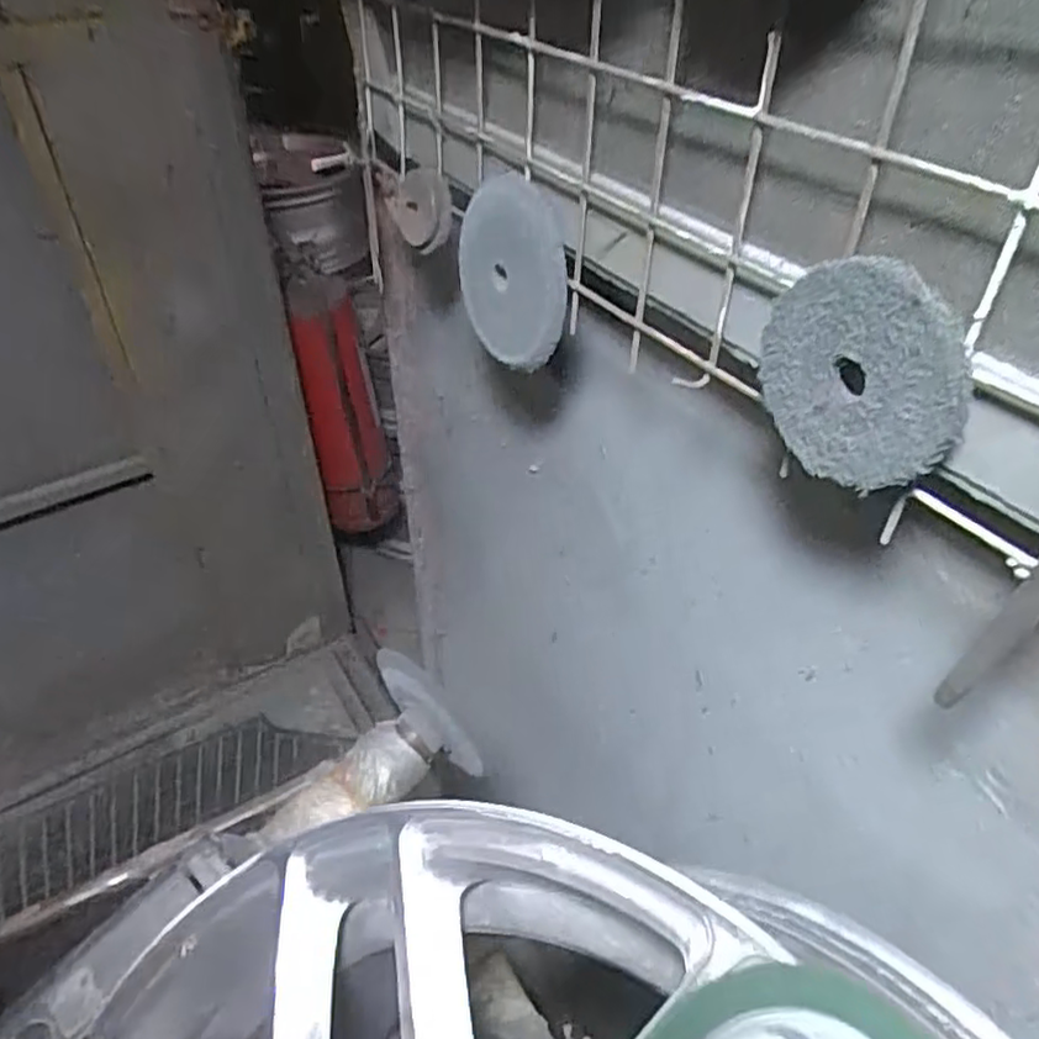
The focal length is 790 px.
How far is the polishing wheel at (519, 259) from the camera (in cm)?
48.1
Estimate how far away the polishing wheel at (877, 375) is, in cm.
29.8
